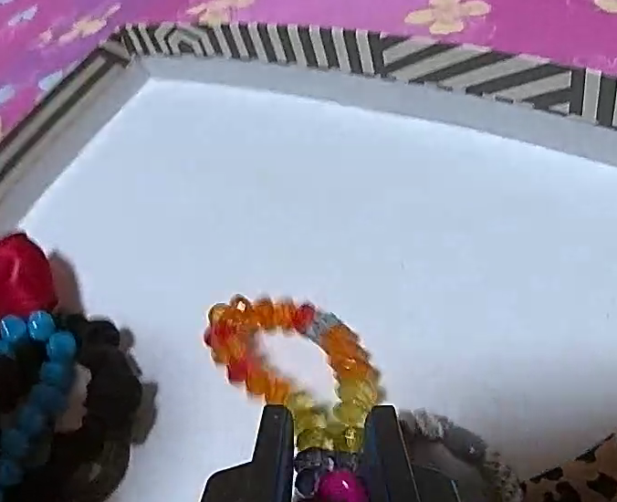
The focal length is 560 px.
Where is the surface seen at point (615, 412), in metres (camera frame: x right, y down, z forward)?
(0.077, 0.040, 0.122)

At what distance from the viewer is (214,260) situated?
191 mm

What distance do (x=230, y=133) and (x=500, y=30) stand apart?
0.13 meters

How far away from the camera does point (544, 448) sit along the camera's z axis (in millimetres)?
123

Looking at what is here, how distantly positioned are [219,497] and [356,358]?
0.226 ft

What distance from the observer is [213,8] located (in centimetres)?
29.6

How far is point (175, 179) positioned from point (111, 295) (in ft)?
0.18

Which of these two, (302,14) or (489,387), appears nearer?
(489,387)

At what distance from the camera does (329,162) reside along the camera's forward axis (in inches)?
7.97

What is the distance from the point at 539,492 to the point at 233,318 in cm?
10.0

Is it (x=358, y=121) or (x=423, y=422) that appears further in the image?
(x=358, y=121)

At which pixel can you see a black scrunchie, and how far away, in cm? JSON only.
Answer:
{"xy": [108, 391], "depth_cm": 15.2}

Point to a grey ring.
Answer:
[458,438]

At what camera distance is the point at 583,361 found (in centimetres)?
13.3

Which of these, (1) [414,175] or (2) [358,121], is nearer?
(1) [414,175]

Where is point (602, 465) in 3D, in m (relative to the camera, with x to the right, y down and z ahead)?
(0.068, 0.049, 0.110)

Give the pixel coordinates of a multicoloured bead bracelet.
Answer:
(285, 355)

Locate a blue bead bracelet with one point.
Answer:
(28, 409)

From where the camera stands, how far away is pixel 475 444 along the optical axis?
0.398 feet

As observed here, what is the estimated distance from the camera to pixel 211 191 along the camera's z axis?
0.21m

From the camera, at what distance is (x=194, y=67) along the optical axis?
252mm
